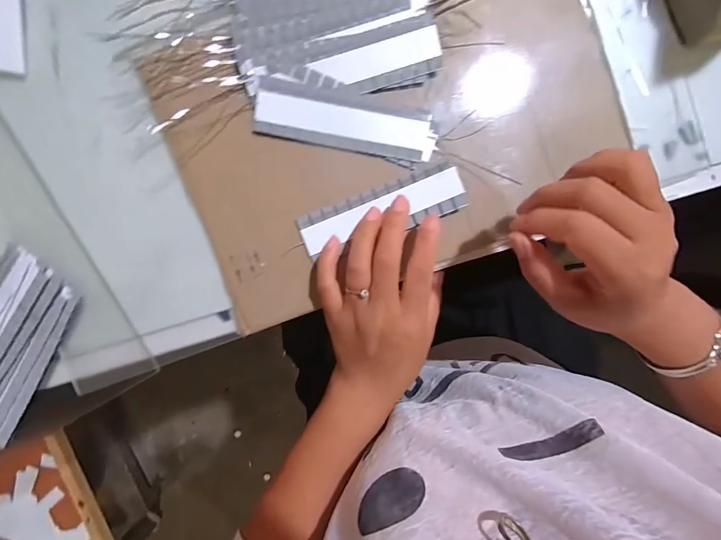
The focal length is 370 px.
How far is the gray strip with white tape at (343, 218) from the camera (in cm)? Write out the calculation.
Edges: (301, 237), (463, 183)
Physical size ≈ 13.0 cm
Size in the image = √((463 - 301)² + (237 - 183)²) = 171 px
Depth = focal length × physical size / size in the image = 370 × 13.0 / 171 = 28.1 cm
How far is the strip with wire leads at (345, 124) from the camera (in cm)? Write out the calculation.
Edges: (254, 103), (436, 138)
Physical size ≈ 14.0 cm
Size in the image = √((436 - 254)² + (138 - 103)²) = 185 px
Depth = focal length × physical size / size in the image = 370 × 14.0 / 185 = 28.0 cm
